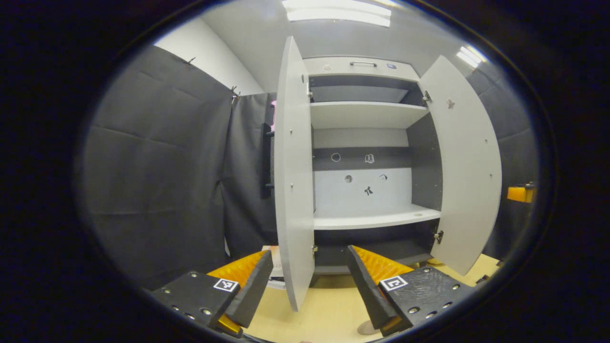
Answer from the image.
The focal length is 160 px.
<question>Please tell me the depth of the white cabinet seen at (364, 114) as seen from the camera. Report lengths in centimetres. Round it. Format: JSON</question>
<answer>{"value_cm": 54}</answer>
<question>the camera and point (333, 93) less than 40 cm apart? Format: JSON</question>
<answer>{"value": false}</answer>
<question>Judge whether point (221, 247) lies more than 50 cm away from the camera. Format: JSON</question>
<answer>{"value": true}</answer>
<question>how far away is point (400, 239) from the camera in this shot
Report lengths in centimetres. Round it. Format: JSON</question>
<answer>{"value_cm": 58}</answer>
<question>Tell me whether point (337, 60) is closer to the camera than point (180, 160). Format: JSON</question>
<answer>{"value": true}</answer>
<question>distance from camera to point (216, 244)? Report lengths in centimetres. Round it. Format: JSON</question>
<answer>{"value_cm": 73}</answer>
